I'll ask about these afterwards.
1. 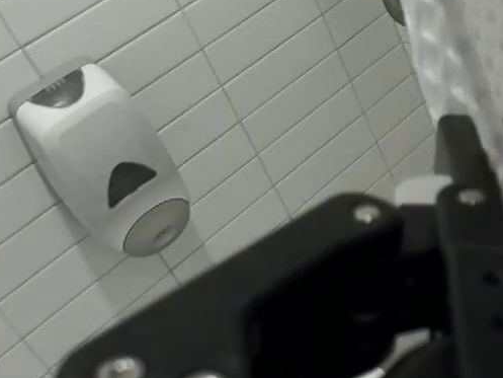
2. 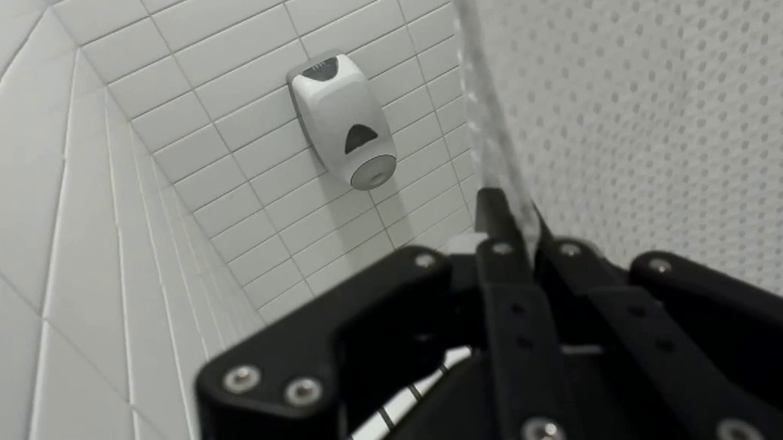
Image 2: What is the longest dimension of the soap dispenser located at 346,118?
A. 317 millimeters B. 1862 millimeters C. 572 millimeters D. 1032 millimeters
A
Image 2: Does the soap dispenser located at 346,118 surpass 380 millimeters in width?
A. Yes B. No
B
